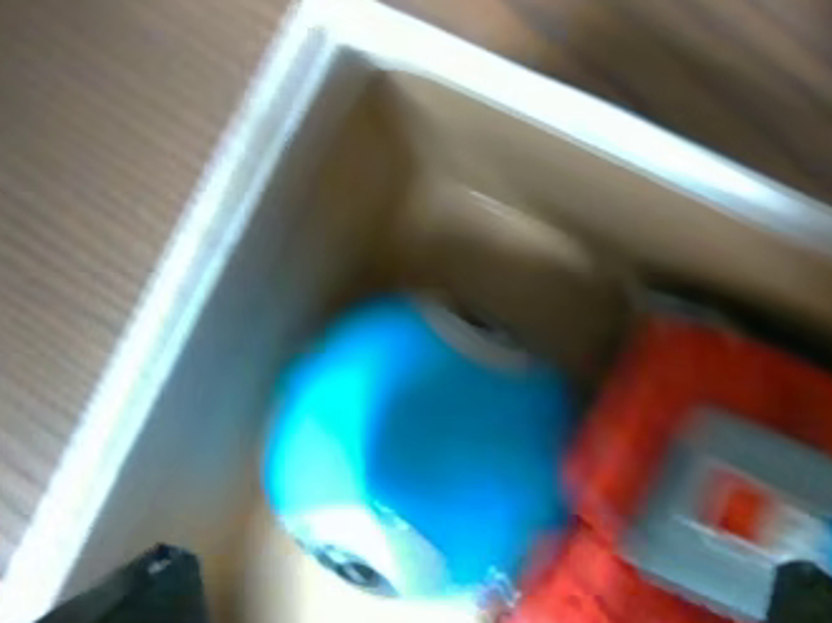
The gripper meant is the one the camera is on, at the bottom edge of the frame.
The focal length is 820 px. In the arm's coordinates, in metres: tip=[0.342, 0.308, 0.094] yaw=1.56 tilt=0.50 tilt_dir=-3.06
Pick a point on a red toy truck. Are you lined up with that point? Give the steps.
Red toy truck: at (734, 470)
Where the gripper would land: (491, 538)
Offset right in the image ≈ 0.038 m
Offset up in the image ≈ 0.014 m
Image right, in the arm's axes = (cos(yaw), sin(yaw)) = (cos(1.56), sin(1.56)) = (0.011, 1.000)
Image up, in the arm's axes = (-sin(yaw), cos(yaw)) = (-1.000, 0.011)
Move = offset right × image right + offset up × image up = 0.038 × (0.011, 1.000) + 0.014 × (-1.000, 0.011) = (-0.014, 0.038) m
Goal = tip + move = (0.342, 0.308) + (-0.014, 0.038) = (0.328, 0.346) m
Length of the move = √((-0.014)² + 0.038²) = 0.040 m
Lined up (within 0.02 m)? 0.040 ≥ 0.02, so no
